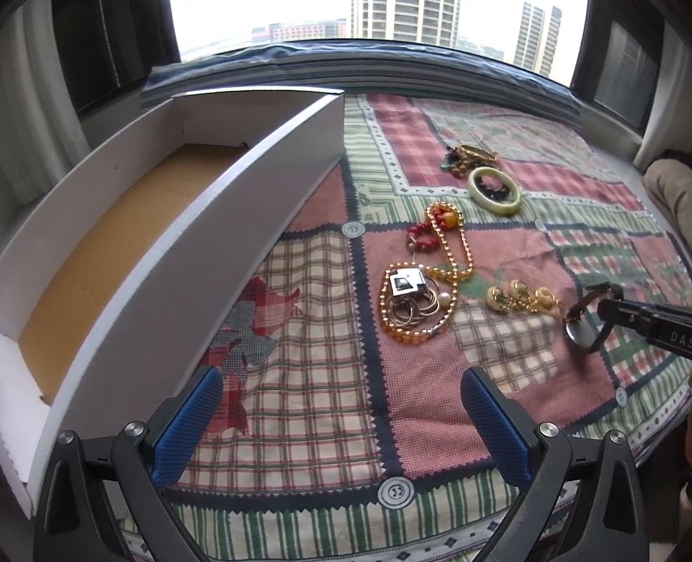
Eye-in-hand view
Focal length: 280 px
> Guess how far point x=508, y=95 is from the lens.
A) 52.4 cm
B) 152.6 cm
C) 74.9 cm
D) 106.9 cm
A
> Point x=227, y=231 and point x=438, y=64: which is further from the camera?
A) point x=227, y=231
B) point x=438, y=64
B
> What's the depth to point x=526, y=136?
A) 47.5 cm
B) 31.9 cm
A
